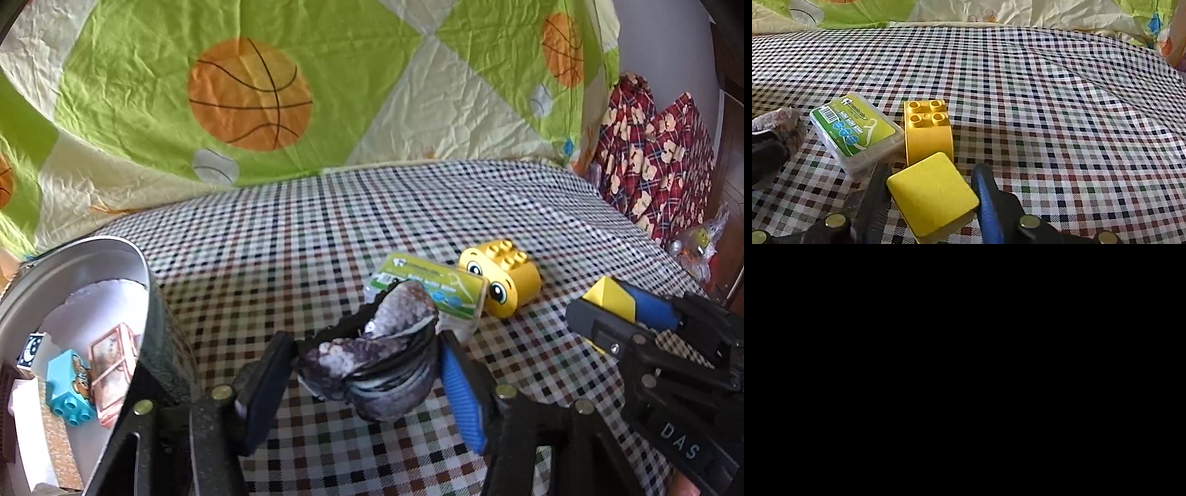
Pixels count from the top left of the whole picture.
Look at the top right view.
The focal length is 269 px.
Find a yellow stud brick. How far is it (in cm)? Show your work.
Pixel: (927, 132)
Edges: (905, 133), (951, 130)
Apparent size = √((951 − 905)² + (133 − 130)²) = 46 px
True size ≈ 3.1 cm
Distance = focal length × true size / apparent size = 269 × 3.1 / 46 = 18.1 cm
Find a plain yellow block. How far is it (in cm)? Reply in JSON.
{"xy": [934, 199], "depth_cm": 9.8}
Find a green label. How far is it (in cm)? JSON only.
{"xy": [857, 134], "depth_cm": 19.3}
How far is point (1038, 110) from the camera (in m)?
0.254
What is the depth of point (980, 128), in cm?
23.5
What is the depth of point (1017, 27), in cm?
40.9
